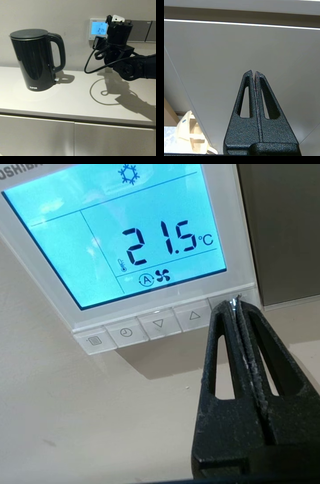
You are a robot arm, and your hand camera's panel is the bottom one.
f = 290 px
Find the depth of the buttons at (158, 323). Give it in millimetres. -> 122 mm or so.
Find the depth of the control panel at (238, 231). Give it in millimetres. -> 95 mm or so.
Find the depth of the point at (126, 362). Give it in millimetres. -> 160 mm or so.
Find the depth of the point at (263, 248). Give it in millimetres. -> 101 mm or so.
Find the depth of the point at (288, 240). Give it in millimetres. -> 98 mm or so.
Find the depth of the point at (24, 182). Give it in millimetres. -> 91 mm or so.
